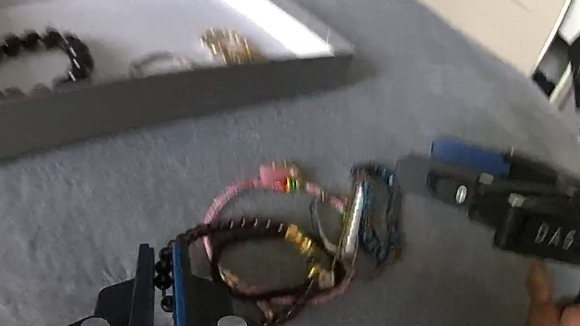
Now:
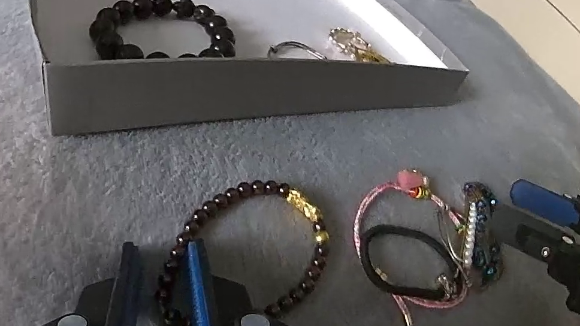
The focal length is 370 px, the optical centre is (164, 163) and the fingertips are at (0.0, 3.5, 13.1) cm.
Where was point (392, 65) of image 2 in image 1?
[262, 62]
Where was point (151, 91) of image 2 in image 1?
[1, 129]
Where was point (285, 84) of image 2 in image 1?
[137, 101]
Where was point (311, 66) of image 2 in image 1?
[164, 79]
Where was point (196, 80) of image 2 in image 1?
[44, 112]
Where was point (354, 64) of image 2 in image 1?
[216, 68]
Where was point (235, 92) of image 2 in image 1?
[85, 116]
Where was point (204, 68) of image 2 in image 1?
[51, 101]
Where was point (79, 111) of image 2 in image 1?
out of view
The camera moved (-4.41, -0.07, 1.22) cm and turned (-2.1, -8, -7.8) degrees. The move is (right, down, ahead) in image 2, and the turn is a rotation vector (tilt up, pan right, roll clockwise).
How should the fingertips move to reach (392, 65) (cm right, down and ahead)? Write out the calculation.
Match in image 1: (262, 62)
Lens distortion: too large to triangulate
Depth ≈ 16.6 cm
Right of the camera ≈ 12.2 cm
Down from the camera ≈ -5.3 cm
Offset = (right, down, depth) - fingertips = (12.2, -5.3, 16.6) - (0.0, 3.5, 13.1) = (12.2, -8.8, 3.5) cm
If I closed now, would that point be between the fingertips? no
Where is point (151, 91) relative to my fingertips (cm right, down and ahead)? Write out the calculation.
Match in image 1: (1, 129)
Lens distortion: too large to triangulate
Depth ≈ 13.9 cm
Right of the camera = (x - centre x) * depth / focal length = (151 - 164) * 13.9 / 370 = -0.5 cm
Down from the camera = (y - centre y) * depth / focal length = (91 - 163) * 13.9 / 370 = -2.7 cm
Offset = (right, down, depth) - fingertips = (-0.5, -2.7, 13.9) - (0.0, 3.5, 13.1) = (-0.5, -6.2, 0.8) cm
If I closed now, would that point be between the fingertips? no
